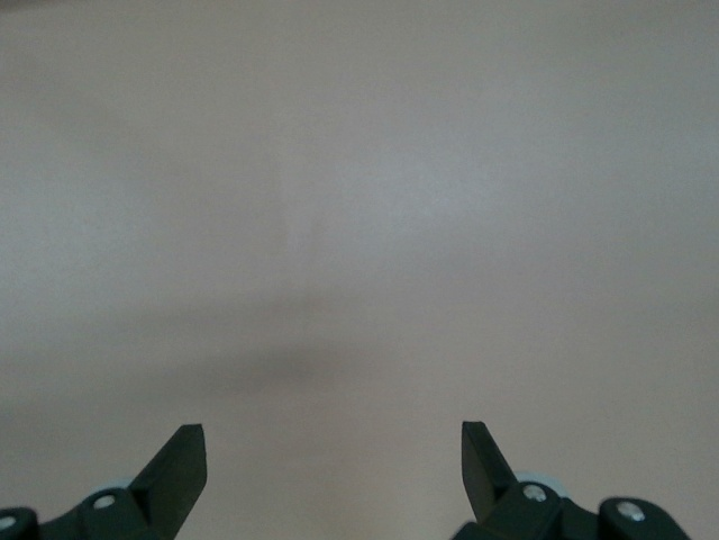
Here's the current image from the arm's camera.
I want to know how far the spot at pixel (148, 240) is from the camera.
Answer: 0.606 m
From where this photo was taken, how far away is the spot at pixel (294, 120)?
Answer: 0.596 m
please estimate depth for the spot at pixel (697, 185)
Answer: 0.606 m
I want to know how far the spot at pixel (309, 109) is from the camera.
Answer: 0.595 m
